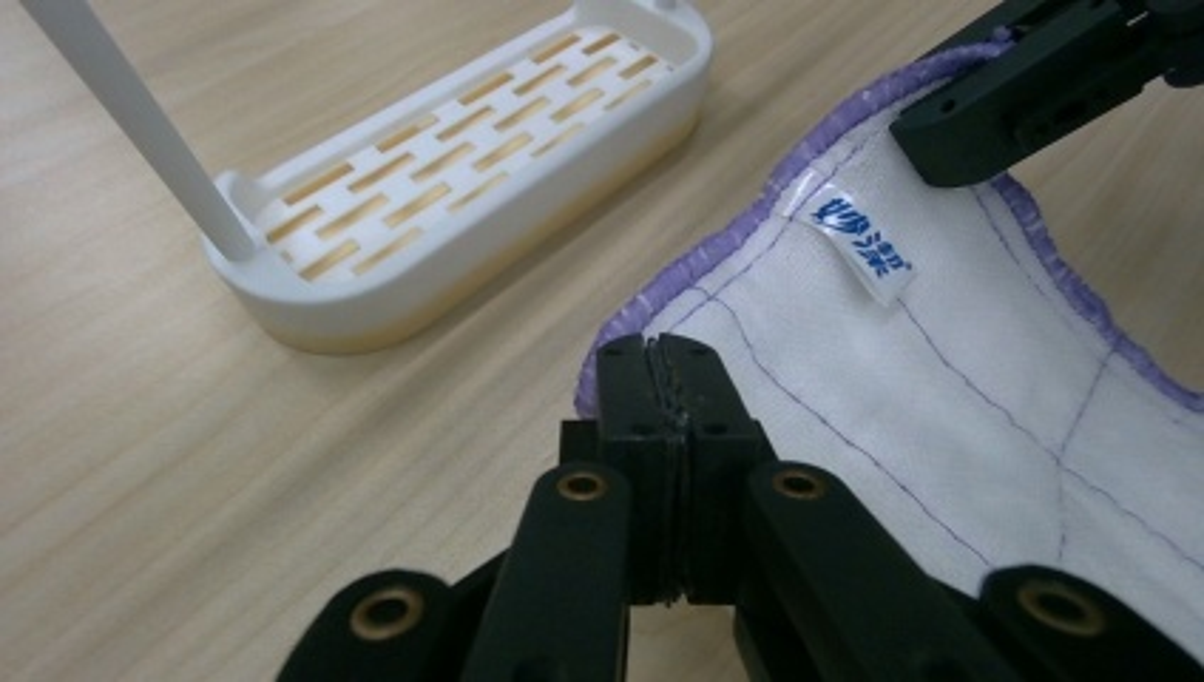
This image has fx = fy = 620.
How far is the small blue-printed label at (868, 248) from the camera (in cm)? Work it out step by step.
Real span ≈ 2.5 cm
Endpoints: (814, 193), (904, 284)
Apparent span = sqrt((904 - 814)^2 + (284 - 193)^2) = 128 px
Depth = focal length * real span / apparent span = 620 * 2.5 / 128 = 12.1 cm
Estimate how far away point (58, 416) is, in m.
0.153
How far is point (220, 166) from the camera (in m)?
0.200
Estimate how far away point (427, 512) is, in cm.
14.3
